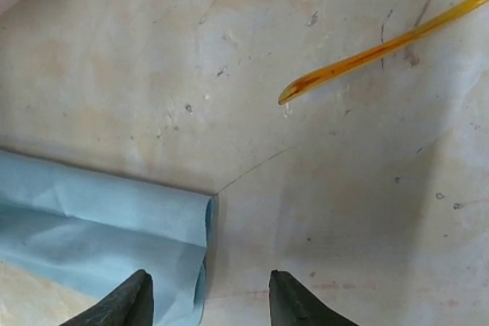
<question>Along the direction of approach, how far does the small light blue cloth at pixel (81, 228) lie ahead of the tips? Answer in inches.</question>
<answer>The small light blue cloth at pixel (81, 228): 1.5 in.</answer>
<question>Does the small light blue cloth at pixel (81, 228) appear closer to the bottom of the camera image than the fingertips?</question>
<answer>No.</answer>
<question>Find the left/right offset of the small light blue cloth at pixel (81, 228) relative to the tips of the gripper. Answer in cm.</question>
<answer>5.6 cm left to line up with the small light blue cloth at pixel (81, 228).</answer>
